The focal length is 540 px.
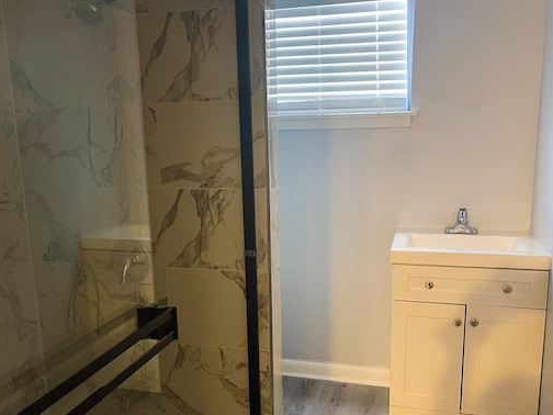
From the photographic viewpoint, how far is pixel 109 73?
6.10ft

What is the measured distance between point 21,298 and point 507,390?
6.09ft

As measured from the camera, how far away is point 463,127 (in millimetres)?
2457

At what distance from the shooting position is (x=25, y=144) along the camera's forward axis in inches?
70.7

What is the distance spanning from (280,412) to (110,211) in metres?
0.97

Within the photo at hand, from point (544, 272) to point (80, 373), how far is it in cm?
164

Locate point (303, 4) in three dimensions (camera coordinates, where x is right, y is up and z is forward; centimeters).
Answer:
(12, 94, 256)

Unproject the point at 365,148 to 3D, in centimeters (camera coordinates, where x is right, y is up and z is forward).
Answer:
(42, 28, 258)

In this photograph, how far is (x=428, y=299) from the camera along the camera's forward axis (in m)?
2.14

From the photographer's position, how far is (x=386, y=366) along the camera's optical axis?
2.73 meters

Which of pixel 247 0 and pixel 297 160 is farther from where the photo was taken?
pixel 297 160

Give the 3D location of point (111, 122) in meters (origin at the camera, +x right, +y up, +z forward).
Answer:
(-0.57, 0.29, 1.88)

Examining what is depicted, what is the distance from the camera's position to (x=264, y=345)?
189cm

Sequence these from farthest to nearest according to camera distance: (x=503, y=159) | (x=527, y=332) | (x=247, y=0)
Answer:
(x=503, y=159) > (x=527, y=332) > (x=247, y=0)

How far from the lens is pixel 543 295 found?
2024mm

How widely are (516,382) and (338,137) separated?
1301mm

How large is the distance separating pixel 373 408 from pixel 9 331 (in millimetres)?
1615

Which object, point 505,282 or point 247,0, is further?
point 505,282

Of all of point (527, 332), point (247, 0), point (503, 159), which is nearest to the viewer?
point (247, 0)

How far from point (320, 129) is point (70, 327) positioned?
1.44 metres

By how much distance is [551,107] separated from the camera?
6.97ft

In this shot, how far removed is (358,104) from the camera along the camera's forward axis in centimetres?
260

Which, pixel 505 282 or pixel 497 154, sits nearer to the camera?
pixel 505 282
